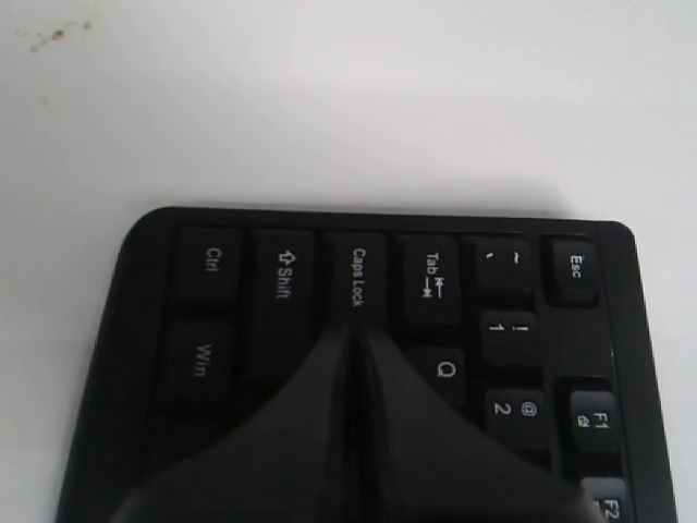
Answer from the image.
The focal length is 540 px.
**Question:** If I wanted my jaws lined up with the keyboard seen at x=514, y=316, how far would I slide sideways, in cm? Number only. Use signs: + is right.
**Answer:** +4.1

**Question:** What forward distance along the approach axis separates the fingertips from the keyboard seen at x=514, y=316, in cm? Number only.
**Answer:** 2.0

